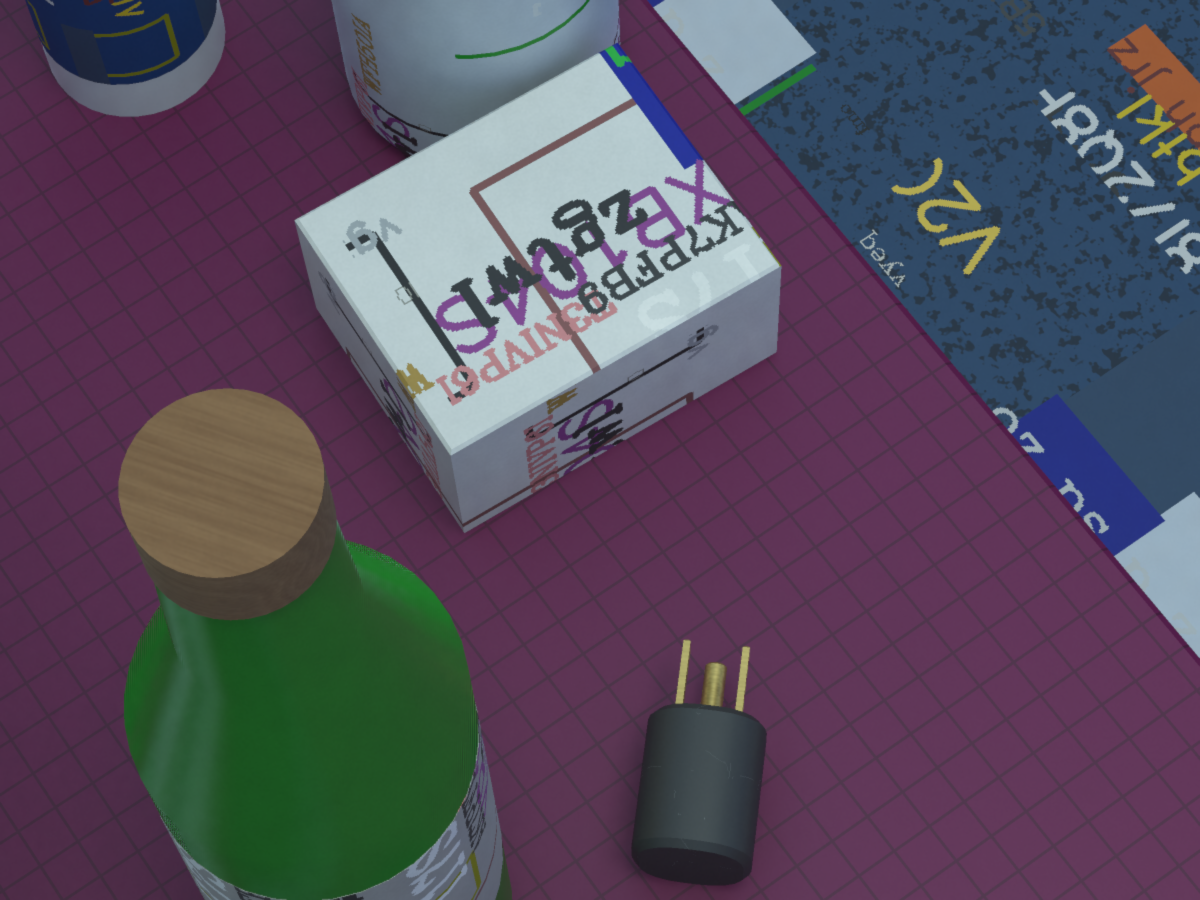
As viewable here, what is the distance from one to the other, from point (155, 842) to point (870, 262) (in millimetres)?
826

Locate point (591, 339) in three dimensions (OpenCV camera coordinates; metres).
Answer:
(-0.002, -0.024, 0.663)

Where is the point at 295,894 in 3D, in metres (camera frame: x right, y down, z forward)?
(-0.053, 0.078, 0.538)

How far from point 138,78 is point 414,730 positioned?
0.858 ft

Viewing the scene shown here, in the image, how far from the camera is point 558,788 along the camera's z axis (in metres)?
0.67

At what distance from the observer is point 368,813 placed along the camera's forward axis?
51.6cm

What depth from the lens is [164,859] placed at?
2.181ft

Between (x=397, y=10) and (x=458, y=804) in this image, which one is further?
(x=397, y=10)

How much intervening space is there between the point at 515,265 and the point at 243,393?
8.75 inches

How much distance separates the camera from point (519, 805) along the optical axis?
66.7 centimetres

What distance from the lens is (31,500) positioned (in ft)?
2.30

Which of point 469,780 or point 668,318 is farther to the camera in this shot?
point 668,318

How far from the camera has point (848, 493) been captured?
695 mm

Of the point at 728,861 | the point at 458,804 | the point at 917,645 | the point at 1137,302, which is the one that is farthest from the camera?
the point at 1137,302

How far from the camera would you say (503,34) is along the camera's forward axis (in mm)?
673

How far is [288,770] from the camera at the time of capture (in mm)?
502

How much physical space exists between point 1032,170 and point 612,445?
0.80m
